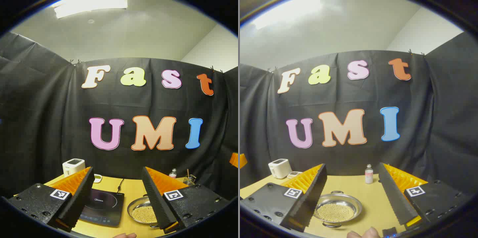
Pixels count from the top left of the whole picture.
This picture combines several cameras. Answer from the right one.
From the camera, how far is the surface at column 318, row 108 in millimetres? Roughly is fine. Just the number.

870

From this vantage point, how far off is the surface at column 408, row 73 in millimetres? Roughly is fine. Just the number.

969

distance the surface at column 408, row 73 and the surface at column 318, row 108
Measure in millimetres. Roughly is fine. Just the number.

1003

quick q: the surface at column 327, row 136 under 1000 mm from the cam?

yep

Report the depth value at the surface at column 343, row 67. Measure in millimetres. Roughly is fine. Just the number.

937

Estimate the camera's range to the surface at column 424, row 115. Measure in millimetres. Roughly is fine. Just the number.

934

